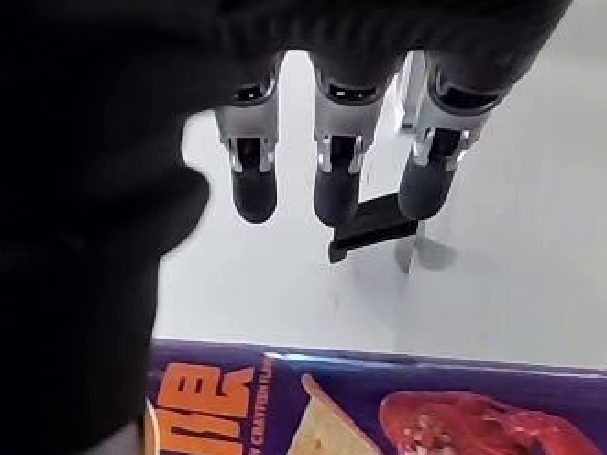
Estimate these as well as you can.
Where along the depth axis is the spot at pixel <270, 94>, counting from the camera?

157 mm

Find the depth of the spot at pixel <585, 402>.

125 mm

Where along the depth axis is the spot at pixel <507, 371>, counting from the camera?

133 mm

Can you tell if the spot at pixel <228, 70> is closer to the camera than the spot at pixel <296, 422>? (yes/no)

yes

